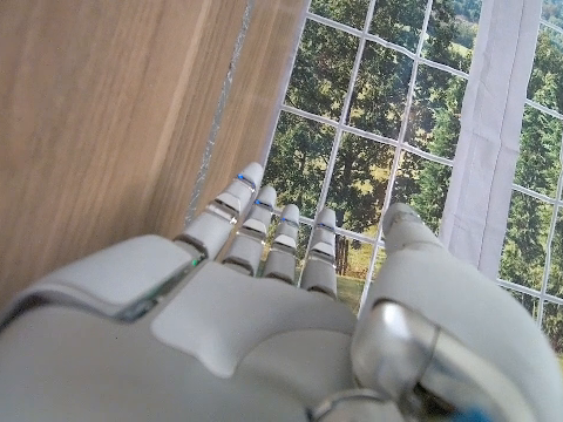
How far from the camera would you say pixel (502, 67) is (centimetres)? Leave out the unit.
58.2
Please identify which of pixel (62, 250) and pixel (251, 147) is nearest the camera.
pixel (62, 250)
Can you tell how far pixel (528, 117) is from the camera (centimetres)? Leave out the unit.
56.9
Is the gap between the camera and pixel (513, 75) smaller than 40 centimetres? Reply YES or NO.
NO.
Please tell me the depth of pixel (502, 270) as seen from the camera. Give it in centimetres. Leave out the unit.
52.2
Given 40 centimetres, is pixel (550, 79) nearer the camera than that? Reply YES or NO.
NO.
